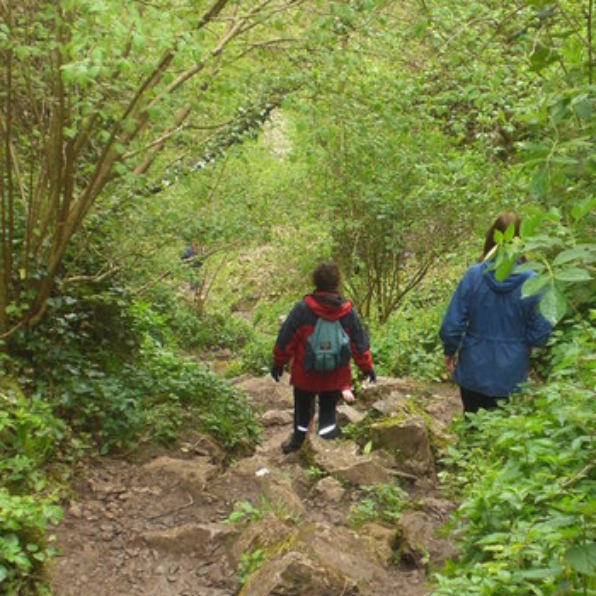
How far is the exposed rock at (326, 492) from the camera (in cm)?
704.3
